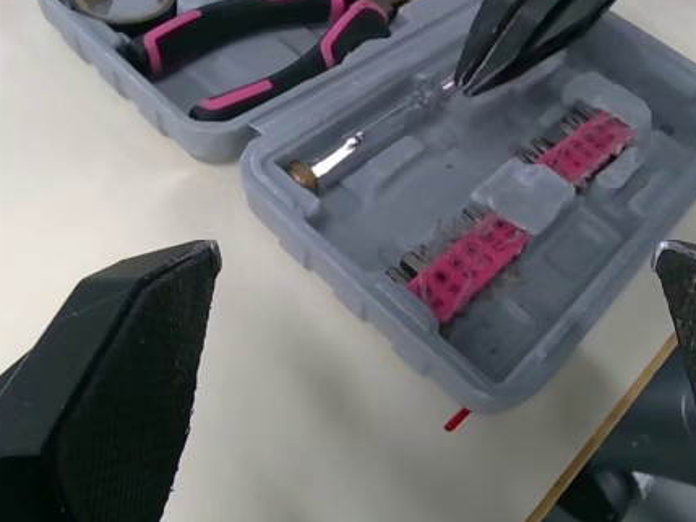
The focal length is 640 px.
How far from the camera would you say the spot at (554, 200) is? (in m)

0.225 m

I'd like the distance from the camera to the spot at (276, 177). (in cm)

21.4 cm

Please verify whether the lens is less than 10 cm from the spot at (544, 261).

No

